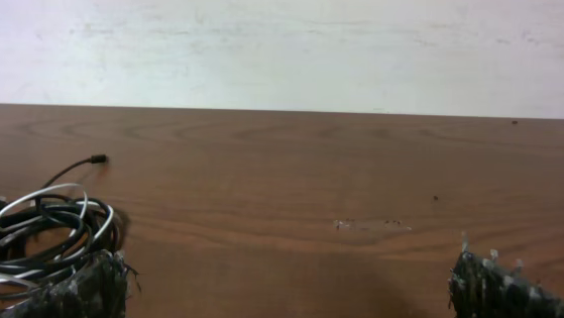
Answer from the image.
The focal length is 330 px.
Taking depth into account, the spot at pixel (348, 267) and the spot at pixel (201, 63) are 433 mm apart.
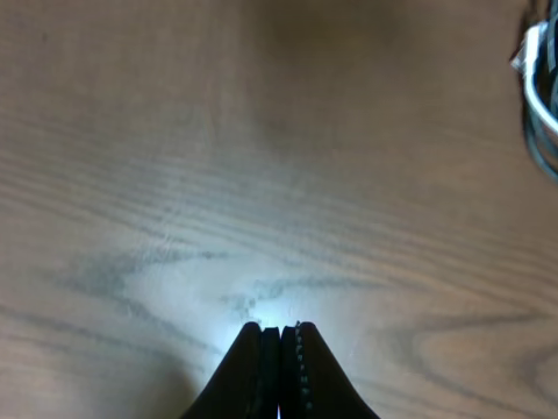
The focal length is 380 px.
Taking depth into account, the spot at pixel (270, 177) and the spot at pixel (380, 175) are 68 mm apart.
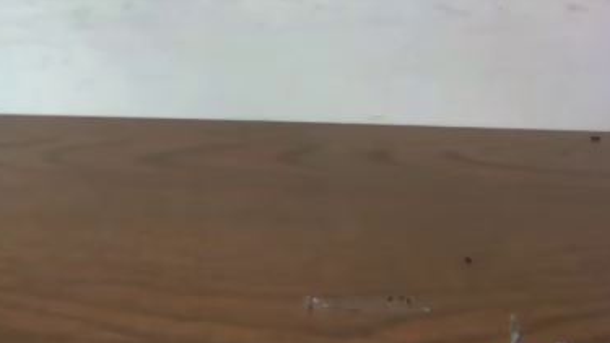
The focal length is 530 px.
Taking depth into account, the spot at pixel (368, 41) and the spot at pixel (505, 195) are 203 mm apart.
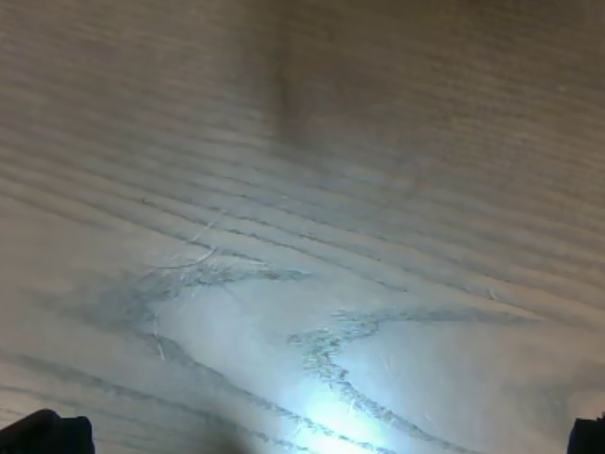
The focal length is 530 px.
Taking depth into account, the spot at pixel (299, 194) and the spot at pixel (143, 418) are 133 mm apart.
